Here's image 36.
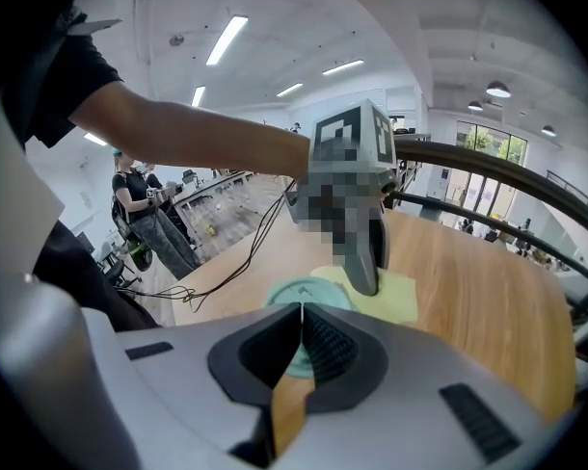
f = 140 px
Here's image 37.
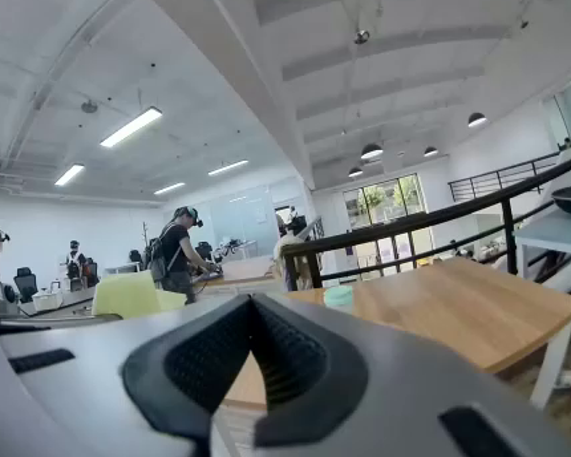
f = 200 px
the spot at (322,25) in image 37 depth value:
77 in
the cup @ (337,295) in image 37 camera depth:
23 in
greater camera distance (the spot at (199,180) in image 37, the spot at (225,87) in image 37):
The spot at (199,180) in image 37
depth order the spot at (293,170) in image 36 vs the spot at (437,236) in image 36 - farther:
The spot at (437,236) in image 36
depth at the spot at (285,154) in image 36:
6 in
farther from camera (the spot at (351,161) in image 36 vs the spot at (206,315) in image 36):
The spot at (206,315) in image 36
